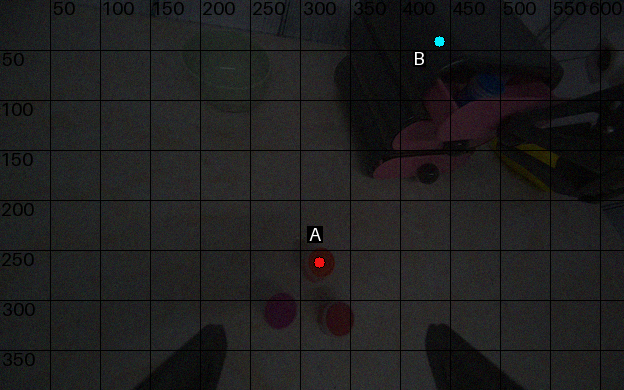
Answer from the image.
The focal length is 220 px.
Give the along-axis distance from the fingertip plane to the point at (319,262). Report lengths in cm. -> Roughly 12.4 cm.
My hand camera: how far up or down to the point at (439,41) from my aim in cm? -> Approximately 12.5 cm up.
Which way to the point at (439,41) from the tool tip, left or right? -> It's right for the point at (439,41).
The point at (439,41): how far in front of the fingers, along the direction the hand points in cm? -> About 19.5 cm.
